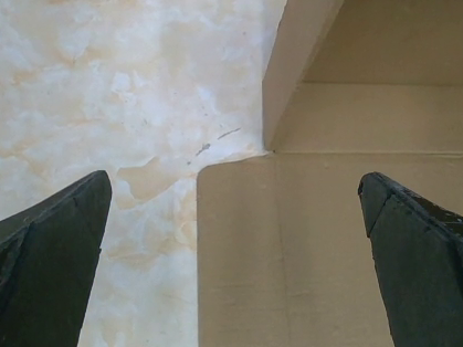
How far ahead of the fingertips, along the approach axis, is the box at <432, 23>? 159 mm from the fingertips.
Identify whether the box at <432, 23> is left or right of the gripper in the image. My answer: right.
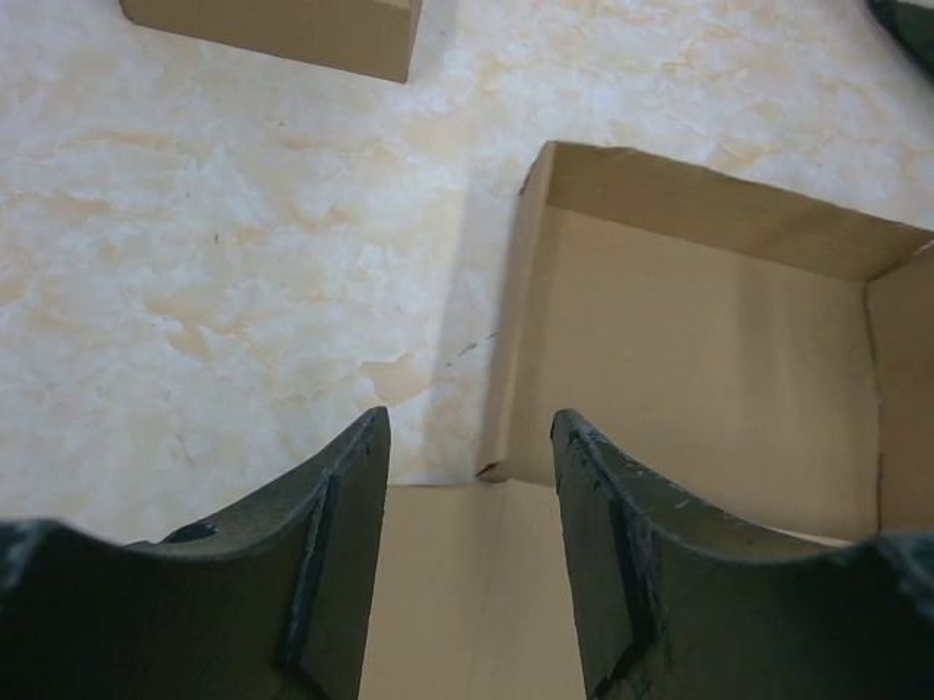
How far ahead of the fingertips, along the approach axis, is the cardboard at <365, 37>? 306 mm from the fingertips.
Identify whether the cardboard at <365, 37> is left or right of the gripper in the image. My answer: left.
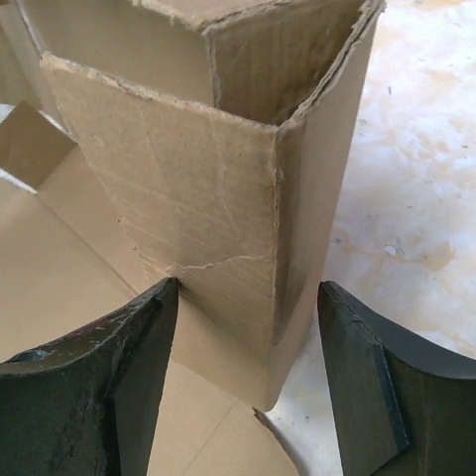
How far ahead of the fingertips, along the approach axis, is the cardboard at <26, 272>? 101 mm from the fingertips.
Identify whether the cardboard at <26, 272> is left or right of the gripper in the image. My answer: left.
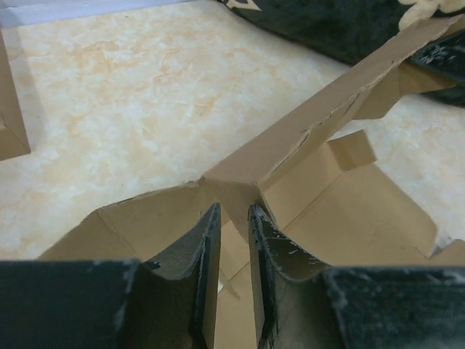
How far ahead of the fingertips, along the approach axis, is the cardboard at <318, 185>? 186 mm from the fingertips.
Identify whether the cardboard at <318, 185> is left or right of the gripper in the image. My answer: right.
